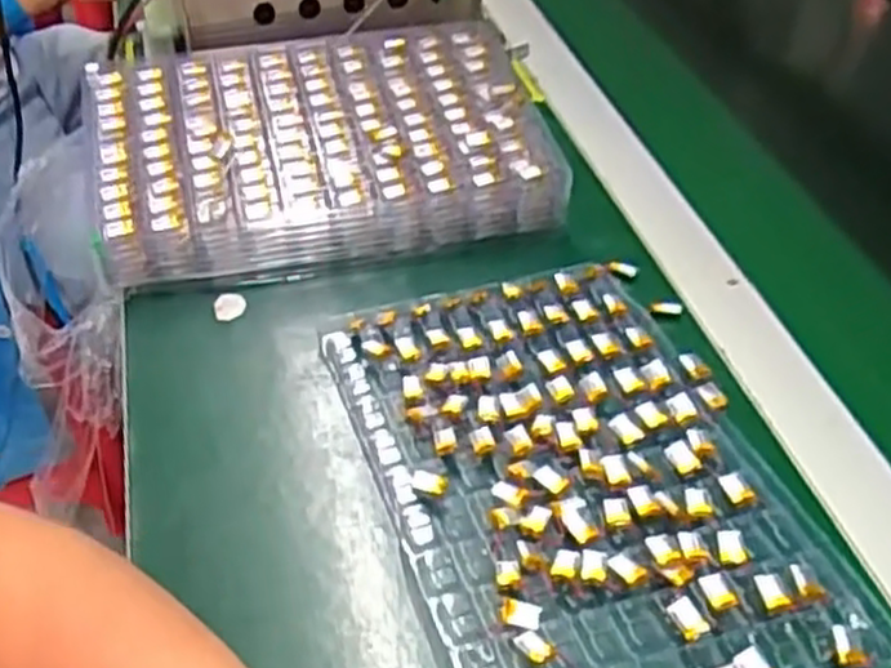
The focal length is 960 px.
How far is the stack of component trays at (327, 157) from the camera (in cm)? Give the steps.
Opposite edges: (91, 185), (542, 117)
Physical size ~ 28.0 cm
Apparent size = sqrt((542 - 91)**2 + (185 - 117)**2) = 456 px
Depth = focal length * physical size / apparent size = 960 * 28.0 / 456 = 58.9 cm
